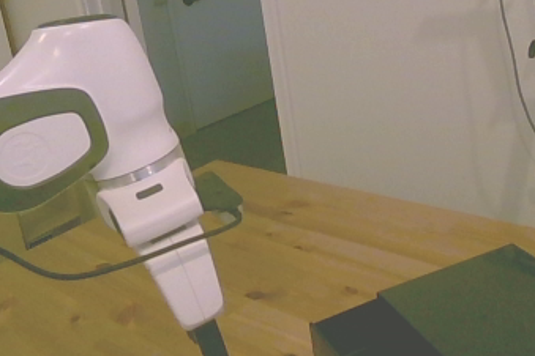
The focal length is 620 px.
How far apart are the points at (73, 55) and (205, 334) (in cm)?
25.8
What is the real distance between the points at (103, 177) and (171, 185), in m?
0.056
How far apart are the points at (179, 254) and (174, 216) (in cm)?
2.9
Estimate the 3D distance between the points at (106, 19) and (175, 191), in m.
0.148
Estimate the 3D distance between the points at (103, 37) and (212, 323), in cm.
25.7
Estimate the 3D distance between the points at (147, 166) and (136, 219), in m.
0.053
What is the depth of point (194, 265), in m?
0.475
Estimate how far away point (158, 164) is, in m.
0.510
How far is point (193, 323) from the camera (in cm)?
47.8
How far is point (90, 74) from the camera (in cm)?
47.9
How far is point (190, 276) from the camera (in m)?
0.474
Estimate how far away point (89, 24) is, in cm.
48.2
